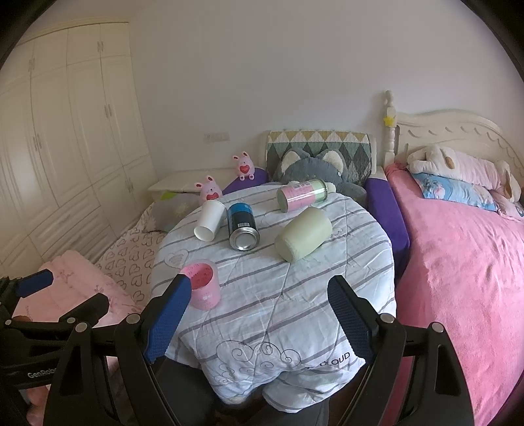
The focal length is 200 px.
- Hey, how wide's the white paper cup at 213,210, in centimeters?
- 5.4 cm or so.
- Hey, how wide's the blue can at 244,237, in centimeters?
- 5.8 cm or so.
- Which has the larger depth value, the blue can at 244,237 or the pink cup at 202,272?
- the blue can
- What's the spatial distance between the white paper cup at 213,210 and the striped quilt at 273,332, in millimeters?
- I'd say 316 mm.
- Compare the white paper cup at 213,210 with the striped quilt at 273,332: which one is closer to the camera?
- The striped quilt is closer.
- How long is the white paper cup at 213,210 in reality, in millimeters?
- It comes to about 106 mm.
